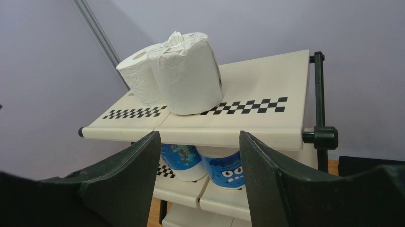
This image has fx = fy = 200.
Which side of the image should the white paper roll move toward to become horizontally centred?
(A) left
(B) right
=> B
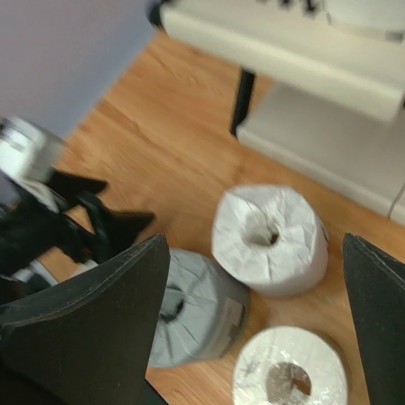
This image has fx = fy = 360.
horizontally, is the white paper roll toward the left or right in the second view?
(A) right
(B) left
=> A
